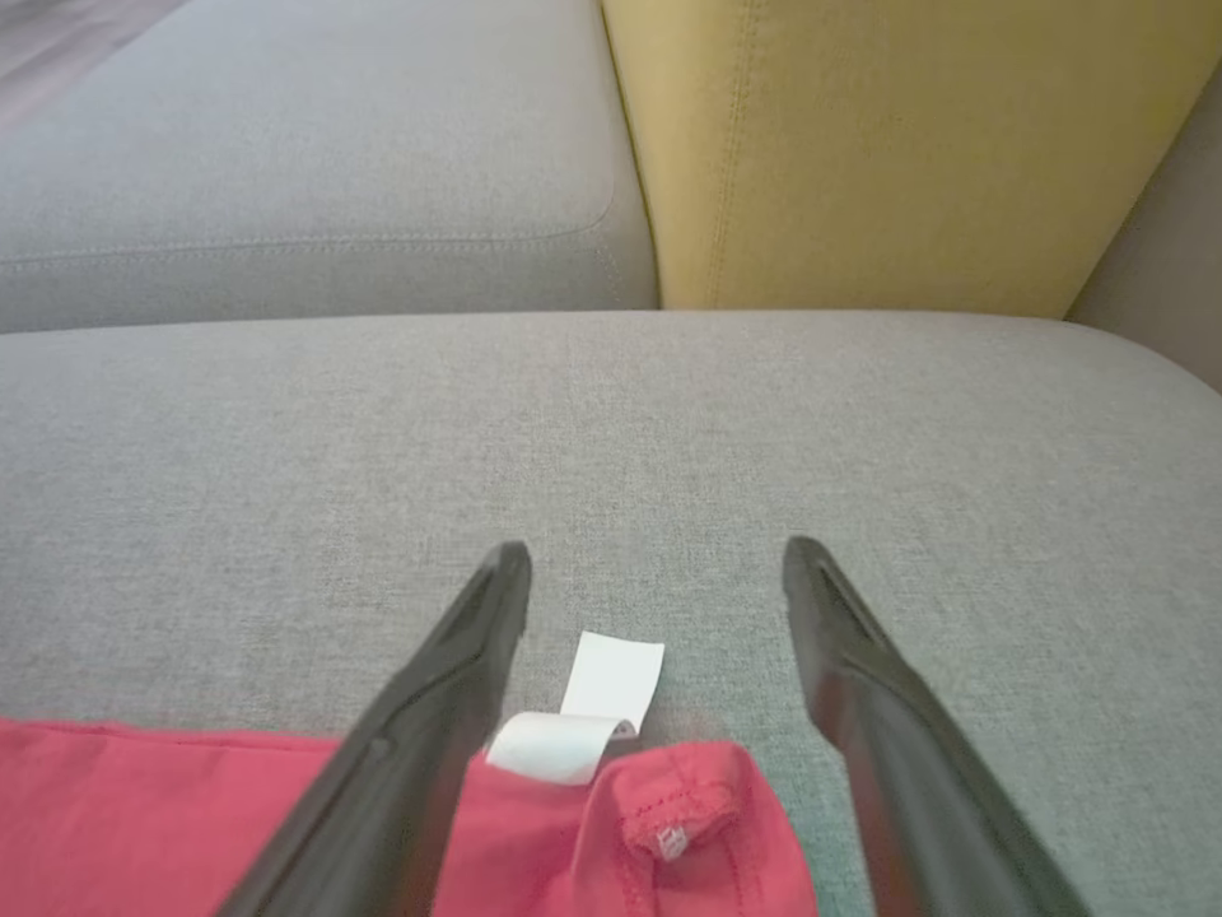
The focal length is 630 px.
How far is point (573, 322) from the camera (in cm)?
32.2
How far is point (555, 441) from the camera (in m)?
0.243
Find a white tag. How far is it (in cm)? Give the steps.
Location: (596, 708)
Edge pixels: (529, 777), (645, 643)
Size in pixels = √((645 - 529)² + (777 - 643)²) = 177 px
Physical size ≈ 4.9 cm
Distance from the camera = focal length × physical size / size in pixels = 630 × 4.9 / 177 = 17.4 cm
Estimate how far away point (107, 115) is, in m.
0.473
